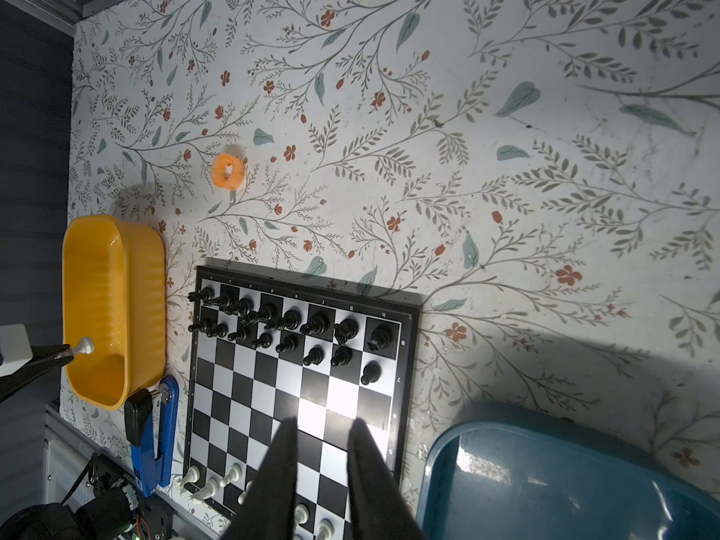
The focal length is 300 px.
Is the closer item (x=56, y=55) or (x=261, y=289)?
(x=261, y=289)

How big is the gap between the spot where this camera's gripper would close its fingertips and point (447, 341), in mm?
205

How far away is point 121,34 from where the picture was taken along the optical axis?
0.435 m

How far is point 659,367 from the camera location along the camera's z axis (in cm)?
23.2

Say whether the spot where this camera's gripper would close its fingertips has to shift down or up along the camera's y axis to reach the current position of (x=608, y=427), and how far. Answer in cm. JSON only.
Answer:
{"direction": "down", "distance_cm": 5.7}

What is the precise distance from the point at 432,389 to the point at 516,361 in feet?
0.238

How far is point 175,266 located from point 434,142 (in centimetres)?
36.7

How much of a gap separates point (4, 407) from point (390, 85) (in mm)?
846

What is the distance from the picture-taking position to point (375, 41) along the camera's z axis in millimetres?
292

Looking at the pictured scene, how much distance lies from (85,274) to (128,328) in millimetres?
170

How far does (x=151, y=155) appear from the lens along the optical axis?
0.416 metres

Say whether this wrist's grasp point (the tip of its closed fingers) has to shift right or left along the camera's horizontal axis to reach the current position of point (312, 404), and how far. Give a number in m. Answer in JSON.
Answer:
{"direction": "left", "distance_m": 0.038}

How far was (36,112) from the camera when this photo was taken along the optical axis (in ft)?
1.603

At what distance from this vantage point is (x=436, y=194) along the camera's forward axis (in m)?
0.278

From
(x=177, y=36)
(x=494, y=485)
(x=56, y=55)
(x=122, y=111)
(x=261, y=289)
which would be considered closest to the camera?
(x=494, y=485)

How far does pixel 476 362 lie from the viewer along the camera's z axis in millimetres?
272

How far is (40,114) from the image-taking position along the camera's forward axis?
494 mm

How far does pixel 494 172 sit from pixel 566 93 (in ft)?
0.223

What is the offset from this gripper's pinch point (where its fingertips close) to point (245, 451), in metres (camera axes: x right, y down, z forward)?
(-0.122, 0.151, 0.250)

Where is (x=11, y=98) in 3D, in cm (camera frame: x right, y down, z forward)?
(-61.4, -28.3, 45.5)

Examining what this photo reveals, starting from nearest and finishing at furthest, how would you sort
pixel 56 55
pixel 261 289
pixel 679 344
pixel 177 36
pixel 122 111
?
1. pixel 679 344
2. pixel 261 289
3. pixel 177 36
4. pixel 122 111
5. pixel 56 55

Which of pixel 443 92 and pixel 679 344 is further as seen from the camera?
pixel 443 92

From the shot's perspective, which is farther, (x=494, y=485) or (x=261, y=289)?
(x=261, y=289)

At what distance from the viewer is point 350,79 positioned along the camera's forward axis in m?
0.302

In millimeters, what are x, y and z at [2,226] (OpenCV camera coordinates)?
(-641, -73, 467)

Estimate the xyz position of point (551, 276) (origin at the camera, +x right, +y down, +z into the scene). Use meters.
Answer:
(0.144, 0.004, 0.251)

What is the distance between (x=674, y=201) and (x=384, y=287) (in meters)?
0.207
